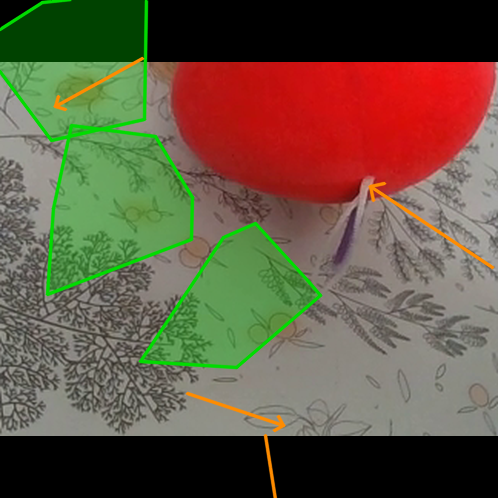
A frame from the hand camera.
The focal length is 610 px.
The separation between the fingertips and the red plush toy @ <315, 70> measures 13.8 centimetres.
